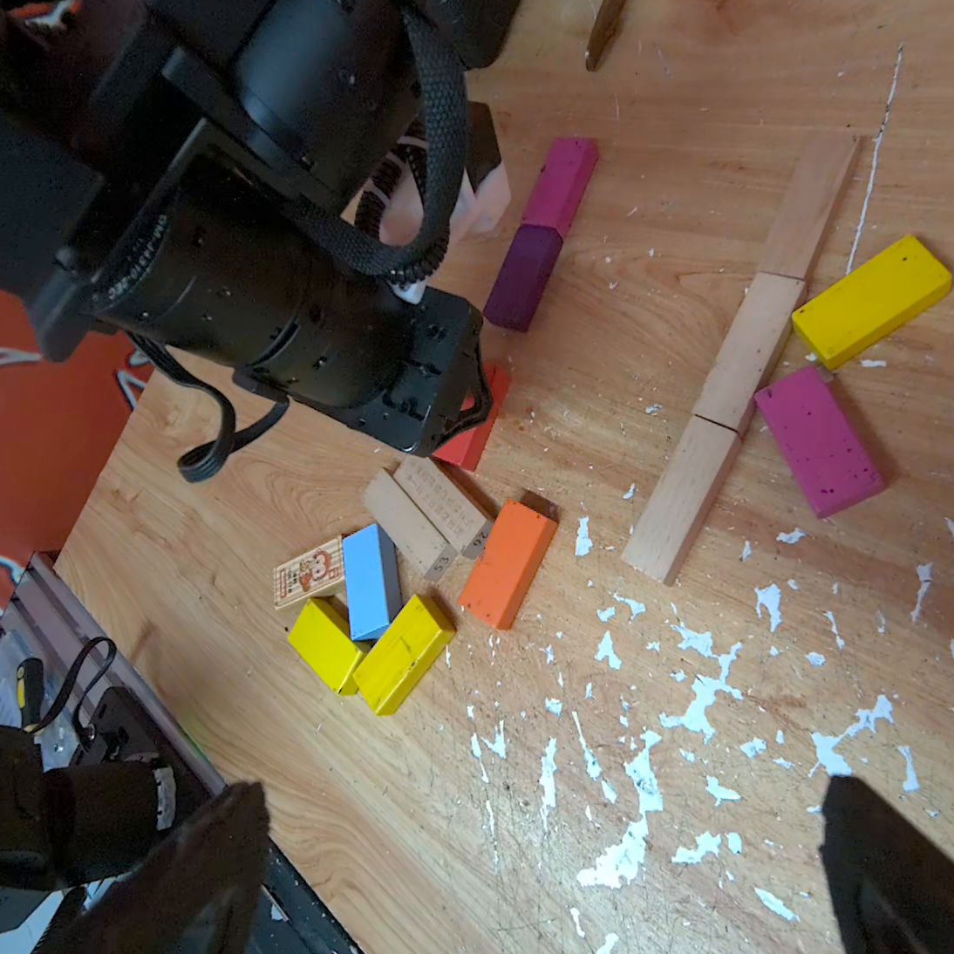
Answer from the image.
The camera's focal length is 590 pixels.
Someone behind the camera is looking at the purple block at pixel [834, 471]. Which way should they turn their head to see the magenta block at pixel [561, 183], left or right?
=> Left
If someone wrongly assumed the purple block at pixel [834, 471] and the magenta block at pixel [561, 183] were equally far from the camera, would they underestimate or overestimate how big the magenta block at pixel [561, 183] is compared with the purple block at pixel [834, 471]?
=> Underestimate
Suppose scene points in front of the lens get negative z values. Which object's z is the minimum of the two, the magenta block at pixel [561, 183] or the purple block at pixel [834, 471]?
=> The magenta block
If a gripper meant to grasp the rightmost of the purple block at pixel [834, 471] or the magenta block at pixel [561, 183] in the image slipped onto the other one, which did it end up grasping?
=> The magenta block
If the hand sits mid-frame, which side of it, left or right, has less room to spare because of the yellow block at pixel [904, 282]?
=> Right
